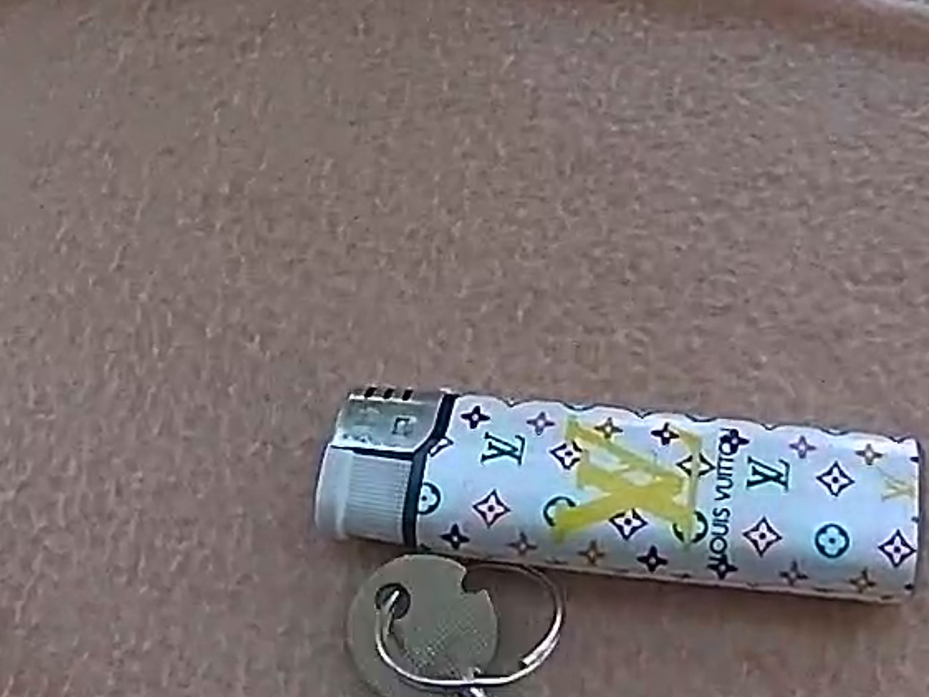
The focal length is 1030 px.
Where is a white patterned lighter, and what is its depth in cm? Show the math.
Location: (631, 510)
Edges: (613, 576), (630, 410)
Apparent size = sqrt((630 - 613)^2 + (576 - 410)^2) = 167 px
True size ≈ 2.2 cm
Depth = focal length * true size / apparent size = 1030 * 2.2 / 167 = 13.6 cm
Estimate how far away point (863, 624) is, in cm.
12.4
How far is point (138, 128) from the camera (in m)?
0.191
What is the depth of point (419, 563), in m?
0.137
